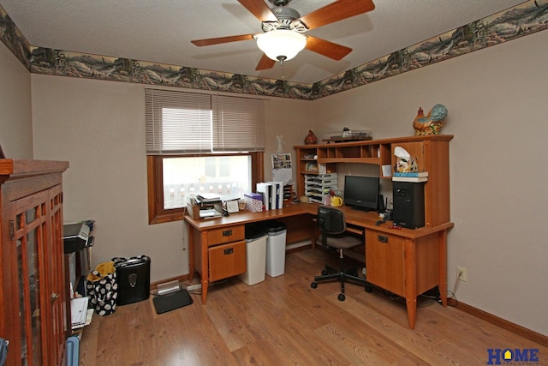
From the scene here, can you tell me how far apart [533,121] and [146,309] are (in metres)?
3.58

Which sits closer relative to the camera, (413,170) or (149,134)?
(413,170)

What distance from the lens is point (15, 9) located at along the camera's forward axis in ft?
6.38

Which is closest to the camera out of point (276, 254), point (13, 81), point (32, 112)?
point (13, 81)

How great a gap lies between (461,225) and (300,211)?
164 cm

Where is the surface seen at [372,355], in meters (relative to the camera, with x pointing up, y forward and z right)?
(-1.22, 2.04, 0.70)

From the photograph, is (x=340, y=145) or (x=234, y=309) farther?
(x=340, y=145)

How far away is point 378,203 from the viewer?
10.4ft

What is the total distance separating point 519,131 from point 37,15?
11.9ft

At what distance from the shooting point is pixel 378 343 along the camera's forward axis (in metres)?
2.16

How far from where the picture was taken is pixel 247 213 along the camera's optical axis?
11.2 feet

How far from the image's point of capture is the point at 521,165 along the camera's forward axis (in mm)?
2174

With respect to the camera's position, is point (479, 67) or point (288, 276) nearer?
point (479, 67)

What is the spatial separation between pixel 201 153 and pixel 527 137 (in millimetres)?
3008

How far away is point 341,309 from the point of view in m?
2.65

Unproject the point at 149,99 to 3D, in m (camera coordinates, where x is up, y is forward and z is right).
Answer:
(0.90, 3.06, -1.33)

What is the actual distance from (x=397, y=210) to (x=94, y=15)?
2834 mm

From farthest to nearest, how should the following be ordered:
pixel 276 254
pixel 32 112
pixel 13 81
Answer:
pixel 276 254
pixel 32 112
pixel 13 81

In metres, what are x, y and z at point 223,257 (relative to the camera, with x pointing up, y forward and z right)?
(-0.75, 2.89, -0.51)

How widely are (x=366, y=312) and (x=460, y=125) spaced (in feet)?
6.09

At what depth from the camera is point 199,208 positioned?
10.1 ft

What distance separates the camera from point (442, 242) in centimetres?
262

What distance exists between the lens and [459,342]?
2146mm
